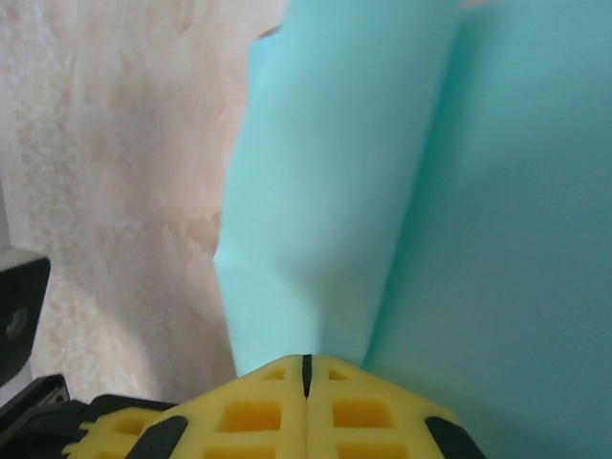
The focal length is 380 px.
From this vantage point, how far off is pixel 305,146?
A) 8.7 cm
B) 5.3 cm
A) 8.7 cm
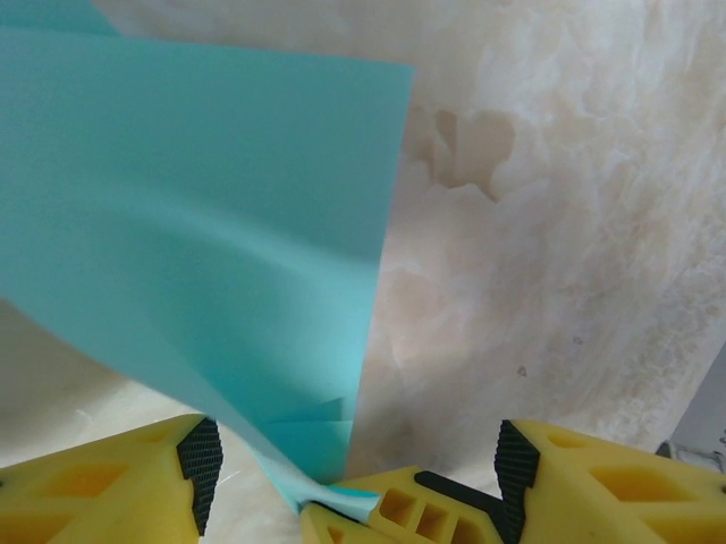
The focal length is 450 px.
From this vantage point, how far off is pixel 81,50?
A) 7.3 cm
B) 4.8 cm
A) 7.3 cm
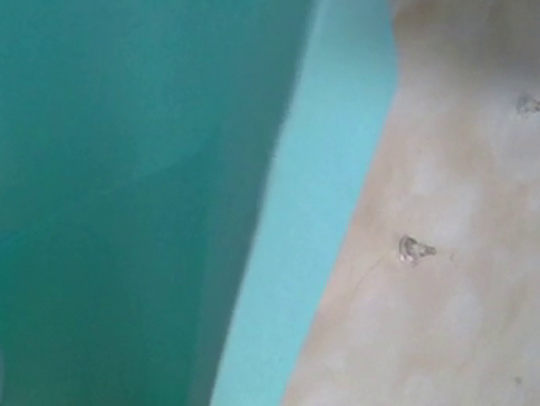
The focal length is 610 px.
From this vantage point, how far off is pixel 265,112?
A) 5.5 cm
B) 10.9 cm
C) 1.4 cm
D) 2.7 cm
B) 10.9 cm
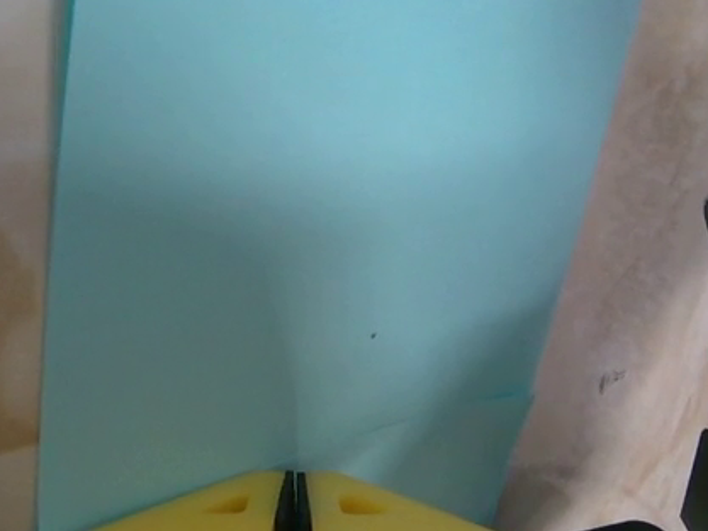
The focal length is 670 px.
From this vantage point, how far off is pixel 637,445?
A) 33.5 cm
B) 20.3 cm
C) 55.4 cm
B) 20.3 cm
